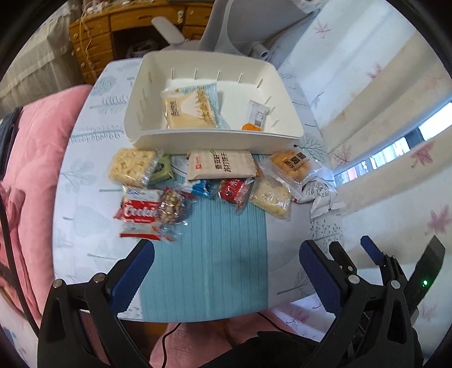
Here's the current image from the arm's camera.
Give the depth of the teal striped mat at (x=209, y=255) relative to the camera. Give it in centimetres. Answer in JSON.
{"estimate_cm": 29.9}

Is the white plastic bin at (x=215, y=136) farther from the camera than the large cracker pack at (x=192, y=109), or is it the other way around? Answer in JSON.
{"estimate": "large cracker pack"}

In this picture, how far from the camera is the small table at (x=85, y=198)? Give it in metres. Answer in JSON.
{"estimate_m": 0.266}

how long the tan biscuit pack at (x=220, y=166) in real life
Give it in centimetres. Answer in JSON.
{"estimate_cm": 12.6}

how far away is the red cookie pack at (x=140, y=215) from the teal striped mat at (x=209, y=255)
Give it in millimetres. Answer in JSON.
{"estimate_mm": 139}

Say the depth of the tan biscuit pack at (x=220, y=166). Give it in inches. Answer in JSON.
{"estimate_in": 12.3}

